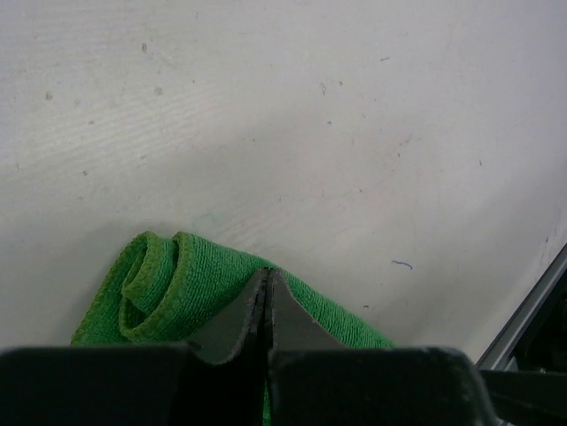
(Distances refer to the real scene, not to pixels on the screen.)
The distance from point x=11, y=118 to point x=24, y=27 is 3.4 cm.
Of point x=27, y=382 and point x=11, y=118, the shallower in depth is point x=27, y=382.
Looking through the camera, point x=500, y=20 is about 32.7 cm away.
